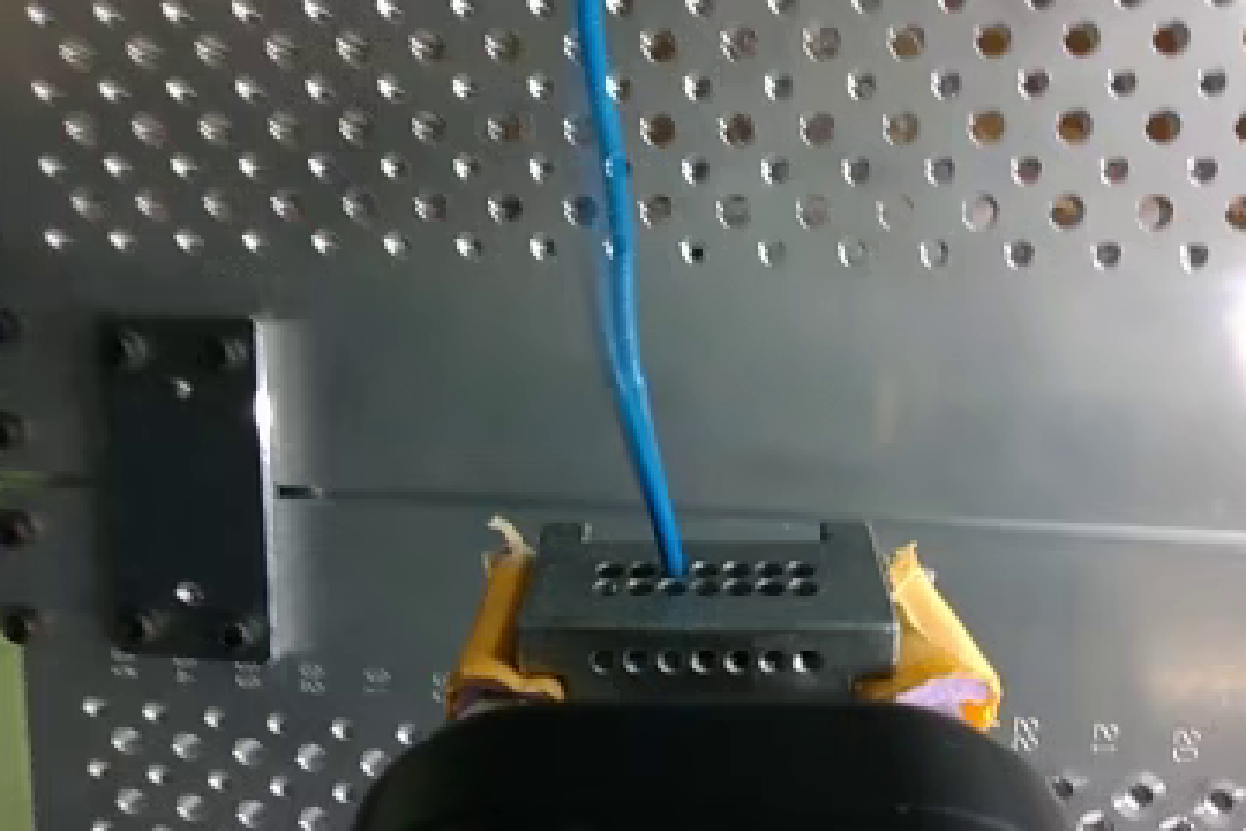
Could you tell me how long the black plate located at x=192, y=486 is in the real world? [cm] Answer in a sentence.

Lengthwise, the black plate located at x=192, y=486 comes in at around 9.7 centimeters.

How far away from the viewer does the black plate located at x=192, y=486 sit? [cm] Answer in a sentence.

From where the picture was taken, the black plate located at x=192, y=486 is about 29.4 centimeters away.

